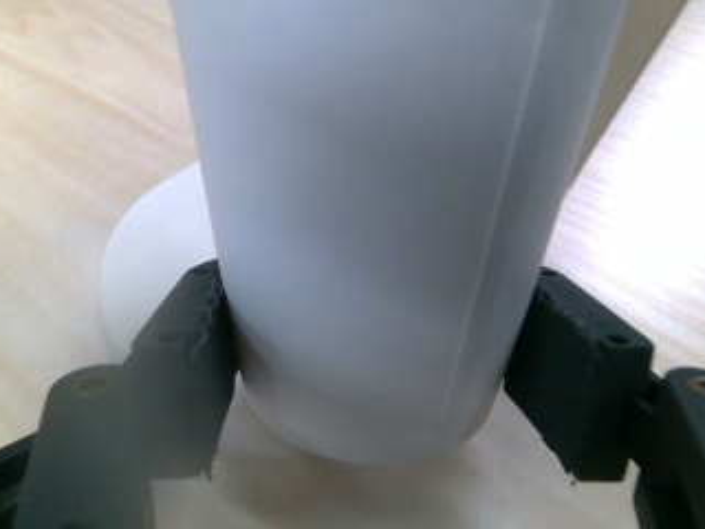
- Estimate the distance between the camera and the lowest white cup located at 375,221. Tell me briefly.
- It's roughly 5.3 centimetres from the lens.
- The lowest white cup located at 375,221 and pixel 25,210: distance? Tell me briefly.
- About 14.7 centimetres apart.
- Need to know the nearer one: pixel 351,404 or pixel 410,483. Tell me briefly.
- That's pixel 351,404.
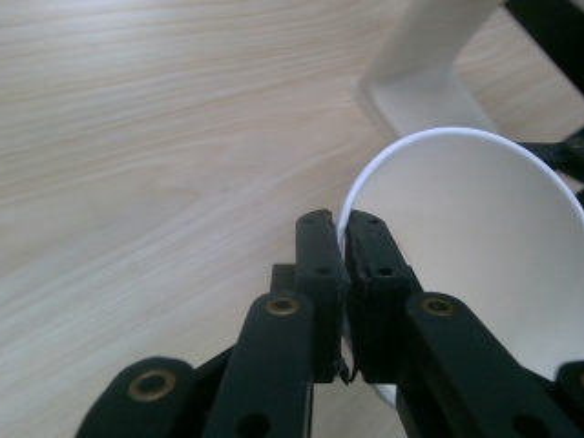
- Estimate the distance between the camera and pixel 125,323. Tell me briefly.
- It's roughly 17.6 centimetres from the lens.
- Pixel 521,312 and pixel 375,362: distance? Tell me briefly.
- About 9.4 centimetres apart.
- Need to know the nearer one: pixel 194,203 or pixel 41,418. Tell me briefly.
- That's pixel 41,418.
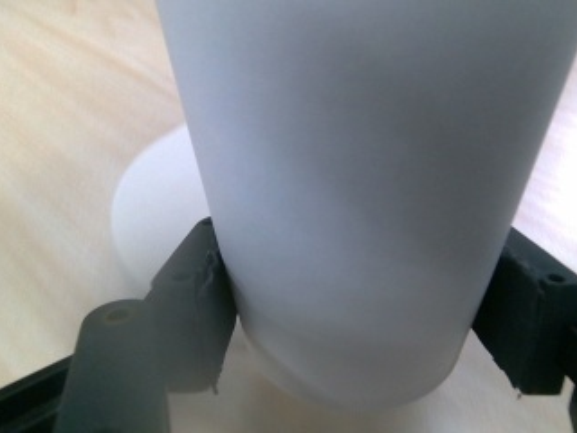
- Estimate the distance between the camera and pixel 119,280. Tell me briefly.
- It's roughly 13.8 centimetres from the lens.
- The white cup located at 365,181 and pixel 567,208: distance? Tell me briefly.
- About 16.2 centimetres apart.
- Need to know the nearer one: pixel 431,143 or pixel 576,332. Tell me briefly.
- That's pixel 431,143.
